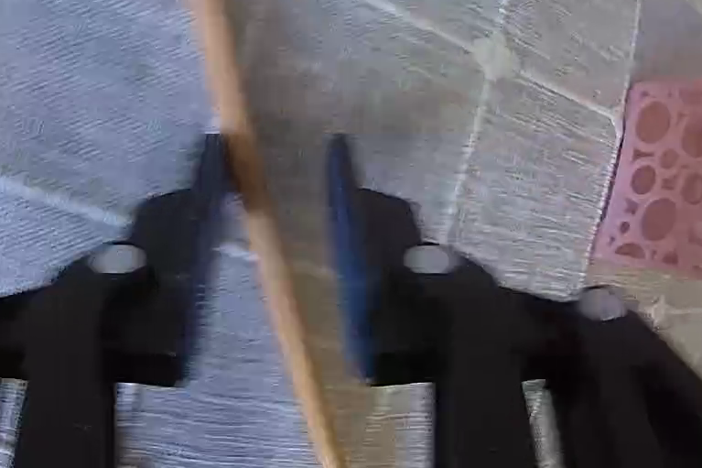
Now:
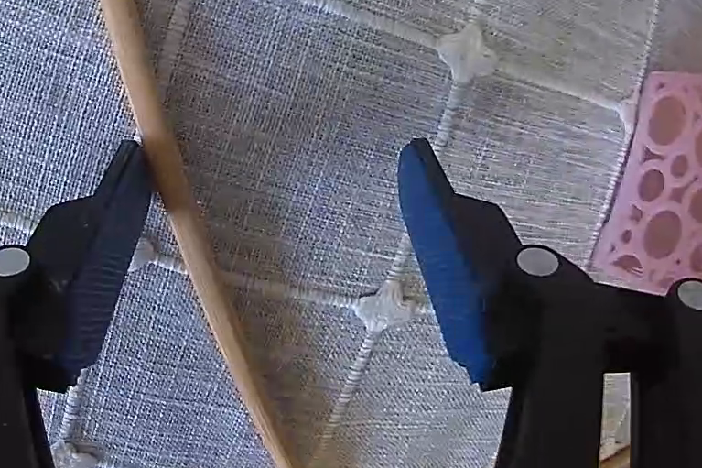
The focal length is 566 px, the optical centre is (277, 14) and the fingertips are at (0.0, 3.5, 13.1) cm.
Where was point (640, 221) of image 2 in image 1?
[635, 211]
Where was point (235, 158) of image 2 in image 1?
[305, 144]
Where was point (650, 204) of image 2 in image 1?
[643, 196]
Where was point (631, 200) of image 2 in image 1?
[625, 194]
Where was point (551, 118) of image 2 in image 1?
[559, 119]
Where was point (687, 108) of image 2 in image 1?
[671, 110]
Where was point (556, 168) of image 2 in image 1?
[563, 165]
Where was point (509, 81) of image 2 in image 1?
[527, 84]
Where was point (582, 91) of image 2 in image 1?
[581, 97]
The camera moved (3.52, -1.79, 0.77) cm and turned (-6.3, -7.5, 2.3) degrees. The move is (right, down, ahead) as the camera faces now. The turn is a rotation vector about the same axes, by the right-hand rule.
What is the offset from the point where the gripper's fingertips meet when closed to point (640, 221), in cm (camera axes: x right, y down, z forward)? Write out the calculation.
Match in image 1: (635, 211)
Lens distortion: too large to triangulate
Depth ≈ 14.2 cm
Right of the camera ≈ 11.4 cm
Down from the camera ≈ 6.5 cm
Offset = (right, down, depth) − fingertips = (11.4, 6.5, 14.2) − (0.0, 3.5, 13.1) = (11.4, 3.0, 1.1) cm
Between the fingers? no
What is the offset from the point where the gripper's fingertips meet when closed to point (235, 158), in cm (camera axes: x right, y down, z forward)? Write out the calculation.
Match in image 1: (305, 144)
Lens distortion: small
With the camera's turn undone = (305, 144) rotated by (6.3, 7.5, -2.3) degrees = (383, 79)
Disparity in x = 383 − 235 = 148 px
Pixels from centre = 383 − 277 = 106 px
Depth = (focal length × move right − pixels from centre × move ahead) ÷ disparity = (566 × 3.52 − 106 × 0.77) ÷ 148 = (1992.32 − 81.62) ÷ 148 = 1910.7 ÷ 148 = 12.9 cm
Right of the camera = (x − centre x) × depth ÷ focal length = (235 − 277) × 12.9 ÷ 566 = -1.0 cm
Down from the camera = (y − centre y) × depth ÷ focal length = (158 − 14) × 12.9 ÷ 566 = 3.3 cm
Offset = (right, down, depth) − fingertips = (-1.0, 3.3, 12.9) − (0.0, 3.5, 13.1) = (-1.0, -0.2, -0.2) cm
Between the fingers? yes
